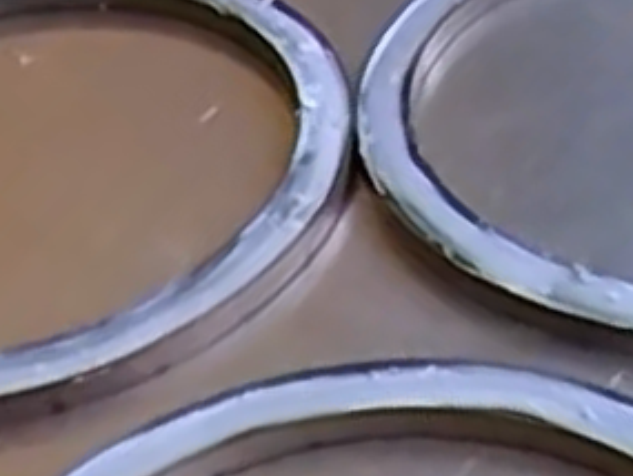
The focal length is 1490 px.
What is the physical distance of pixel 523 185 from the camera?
2.350 ft

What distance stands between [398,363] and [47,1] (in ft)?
1.19

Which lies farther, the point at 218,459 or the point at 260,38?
the point at 260,38

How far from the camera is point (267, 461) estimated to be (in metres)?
0.58

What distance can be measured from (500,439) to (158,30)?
0.35 m

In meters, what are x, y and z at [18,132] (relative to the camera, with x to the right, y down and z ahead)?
(-0.161, -0.058, 0.822)

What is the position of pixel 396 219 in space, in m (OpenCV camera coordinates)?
(0.036, -0.008, 0.670)

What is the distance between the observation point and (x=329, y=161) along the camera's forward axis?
701 mm

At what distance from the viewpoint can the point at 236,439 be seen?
58.3 centimetres

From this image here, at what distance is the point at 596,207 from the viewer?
689mm

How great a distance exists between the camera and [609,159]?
2.342 ft

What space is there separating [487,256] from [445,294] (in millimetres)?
25

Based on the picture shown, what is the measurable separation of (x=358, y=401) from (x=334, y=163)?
147 millimetres

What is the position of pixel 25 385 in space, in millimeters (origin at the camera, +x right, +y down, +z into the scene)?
(-116, 59, 614)

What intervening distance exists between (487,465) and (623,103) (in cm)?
25.1

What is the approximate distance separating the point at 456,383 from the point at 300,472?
0.07m

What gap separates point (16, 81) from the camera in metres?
0.82

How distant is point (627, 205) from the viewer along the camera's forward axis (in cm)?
68.1

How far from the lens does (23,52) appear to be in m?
0.82
